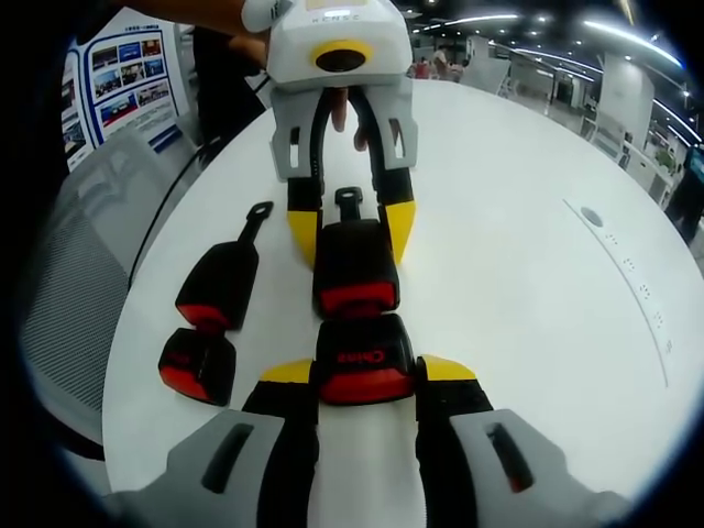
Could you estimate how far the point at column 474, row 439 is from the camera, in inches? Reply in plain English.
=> I'd say 1.8 inches.
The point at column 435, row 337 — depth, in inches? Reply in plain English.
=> It's roughly 5.3 inches from the lens.
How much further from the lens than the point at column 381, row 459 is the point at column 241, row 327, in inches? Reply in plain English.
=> Just about 2.4 inches.
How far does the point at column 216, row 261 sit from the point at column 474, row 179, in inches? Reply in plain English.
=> Estimated: 11.5 inches.
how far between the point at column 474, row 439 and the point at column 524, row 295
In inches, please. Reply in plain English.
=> Close to 5.6 inches.
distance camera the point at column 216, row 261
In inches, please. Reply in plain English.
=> The point at column 216, row 261 sits about 6.0 inches away.
